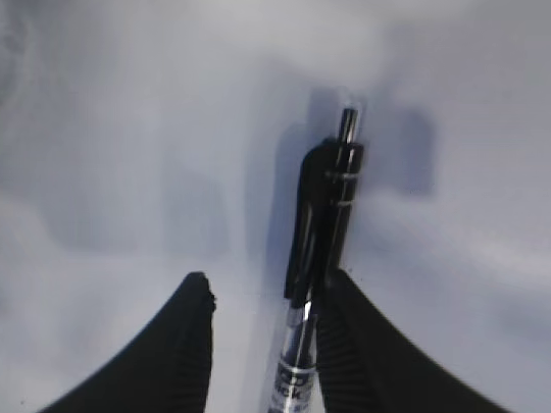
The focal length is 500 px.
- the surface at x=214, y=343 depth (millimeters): 163
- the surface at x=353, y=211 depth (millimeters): 147
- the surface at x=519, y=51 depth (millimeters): 131
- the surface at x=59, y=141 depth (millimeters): 149
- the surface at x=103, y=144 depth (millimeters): 148
